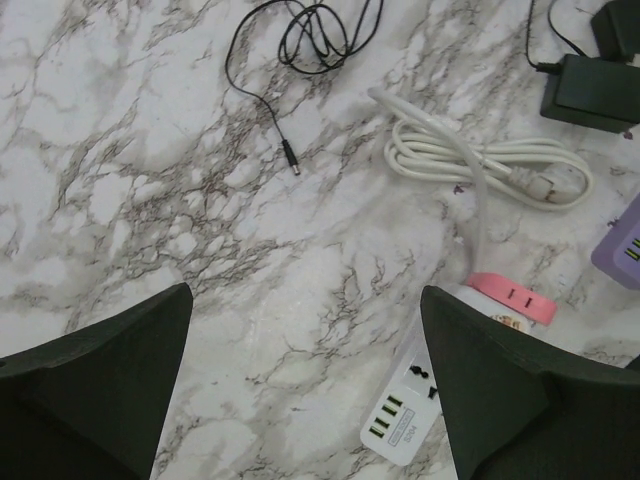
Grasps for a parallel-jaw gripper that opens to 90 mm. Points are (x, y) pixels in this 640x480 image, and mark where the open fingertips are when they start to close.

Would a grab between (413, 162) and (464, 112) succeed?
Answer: Yes

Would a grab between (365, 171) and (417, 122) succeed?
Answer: No

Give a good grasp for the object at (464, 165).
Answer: [[462, 193], [482, 133]]

